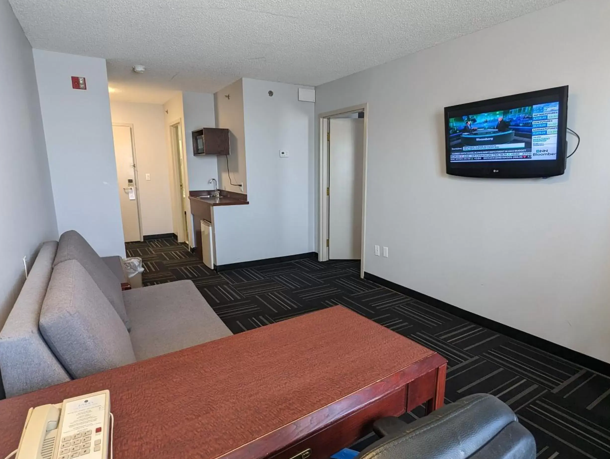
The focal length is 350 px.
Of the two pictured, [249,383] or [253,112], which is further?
[253,112]

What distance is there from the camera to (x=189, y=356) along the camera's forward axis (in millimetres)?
1133

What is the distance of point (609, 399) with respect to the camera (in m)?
2.00

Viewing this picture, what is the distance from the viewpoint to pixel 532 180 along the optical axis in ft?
8.12

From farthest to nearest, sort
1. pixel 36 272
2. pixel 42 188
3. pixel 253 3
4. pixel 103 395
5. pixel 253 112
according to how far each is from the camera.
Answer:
1. pixel 253 112
2. pixel 42 188
3. pixel 253 3
4. pixel 36 272
5. pixel 103 395

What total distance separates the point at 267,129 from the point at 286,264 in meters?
1.84

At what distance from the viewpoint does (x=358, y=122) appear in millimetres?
4715

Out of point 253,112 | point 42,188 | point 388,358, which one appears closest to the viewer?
point 388,358

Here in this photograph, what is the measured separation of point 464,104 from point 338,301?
2126 mm

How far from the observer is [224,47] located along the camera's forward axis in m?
3.16

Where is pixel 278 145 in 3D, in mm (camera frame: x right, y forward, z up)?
(-351, 4638, 1118)

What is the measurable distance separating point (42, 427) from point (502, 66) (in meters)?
3.21

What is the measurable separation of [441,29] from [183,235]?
5017 mm

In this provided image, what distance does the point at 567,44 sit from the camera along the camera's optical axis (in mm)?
2232

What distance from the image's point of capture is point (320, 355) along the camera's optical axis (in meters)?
1.13

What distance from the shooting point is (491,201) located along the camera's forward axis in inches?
108

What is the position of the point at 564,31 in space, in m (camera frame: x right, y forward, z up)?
(1.70, 2.24, 1.30)

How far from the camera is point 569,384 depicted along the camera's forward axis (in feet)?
7.04

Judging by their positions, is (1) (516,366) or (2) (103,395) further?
(1) (516,366)

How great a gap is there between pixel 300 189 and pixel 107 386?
4073 mm

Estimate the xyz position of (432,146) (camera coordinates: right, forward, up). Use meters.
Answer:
(1.17, 3.15, 0.75)

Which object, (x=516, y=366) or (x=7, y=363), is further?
(x=516, y=366)

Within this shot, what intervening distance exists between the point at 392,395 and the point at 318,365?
9.3 inches
